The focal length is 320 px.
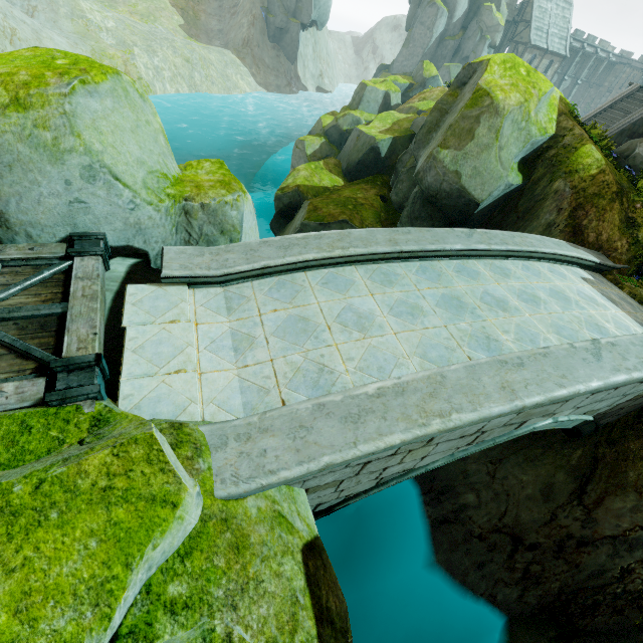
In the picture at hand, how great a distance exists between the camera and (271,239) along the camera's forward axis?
550cm

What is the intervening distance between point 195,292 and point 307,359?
212cm

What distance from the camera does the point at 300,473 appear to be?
3053 mm

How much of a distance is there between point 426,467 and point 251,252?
4.46m

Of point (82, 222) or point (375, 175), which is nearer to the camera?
point (82, 222)

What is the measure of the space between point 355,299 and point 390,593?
10.0 meters

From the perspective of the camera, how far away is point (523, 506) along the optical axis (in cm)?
916

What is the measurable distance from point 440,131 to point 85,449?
1188 cm

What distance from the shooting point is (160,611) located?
217 centimetres

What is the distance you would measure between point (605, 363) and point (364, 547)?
10475 mm

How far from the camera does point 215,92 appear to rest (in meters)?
40.9

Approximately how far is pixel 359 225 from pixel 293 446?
12161mm

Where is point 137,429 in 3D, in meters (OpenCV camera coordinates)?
(-1.59, 0.93, 2.77)

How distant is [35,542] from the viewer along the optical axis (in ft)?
6.54

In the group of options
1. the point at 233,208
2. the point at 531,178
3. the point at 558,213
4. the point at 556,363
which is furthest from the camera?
the point at 531,178

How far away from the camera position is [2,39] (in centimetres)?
2561

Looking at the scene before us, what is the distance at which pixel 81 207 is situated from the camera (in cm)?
484

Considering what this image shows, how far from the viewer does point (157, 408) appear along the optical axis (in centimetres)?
351

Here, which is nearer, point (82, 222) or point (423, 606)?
point (82, 222)

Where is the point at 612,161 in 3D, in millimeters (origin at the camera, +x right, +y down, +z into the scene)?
(8538, -4704, 9438)

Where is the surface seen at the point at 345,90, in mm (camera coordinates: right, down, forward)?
(5076, -49576, 69125)

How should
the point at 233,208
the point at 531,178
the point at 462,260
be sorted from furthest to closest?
the point at 531,178 → the point at 462,260 → the point at 233,208

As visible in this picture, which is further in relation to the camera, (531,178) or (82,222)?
(531,178)
